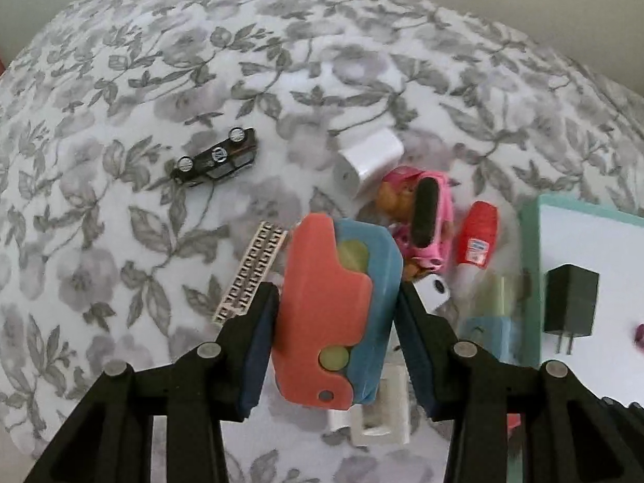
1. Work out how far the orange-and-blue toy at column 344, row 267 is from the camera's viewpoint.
10.6 cm, roughly.
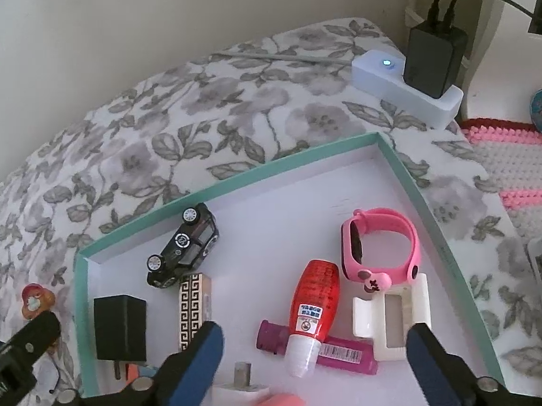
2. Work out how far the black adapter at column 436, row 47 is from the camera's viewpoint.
17.9 cm, roughly.
